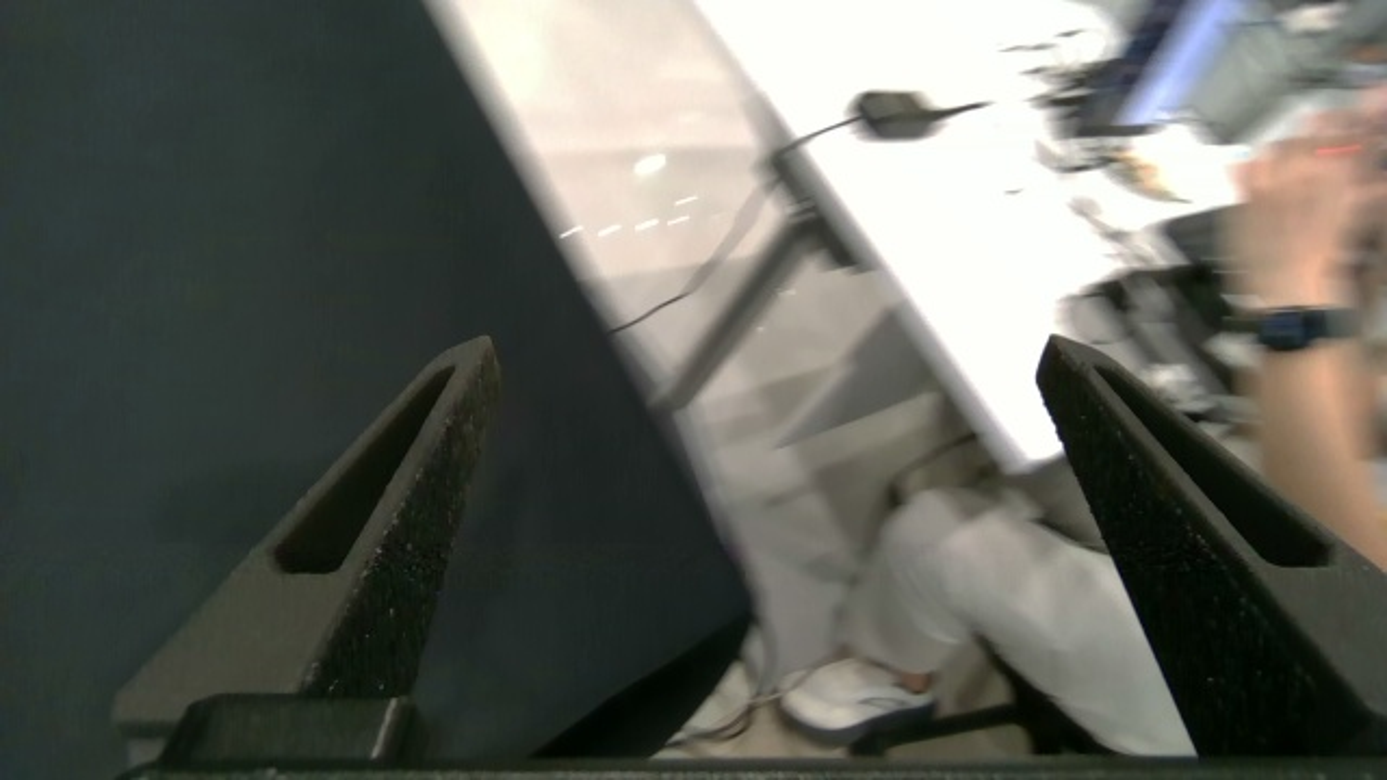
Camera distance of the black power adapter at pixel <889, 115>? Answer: About 69.9 centimetres.
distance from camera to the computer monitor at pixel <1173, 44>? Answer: About 78.0 centimetres.
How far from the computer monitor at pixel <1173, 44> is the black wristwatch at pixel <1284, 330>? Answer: About 46.4 centimetres.
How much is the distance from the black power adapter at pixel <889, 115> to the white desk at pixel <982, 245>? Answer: About 16.0 centimetres.
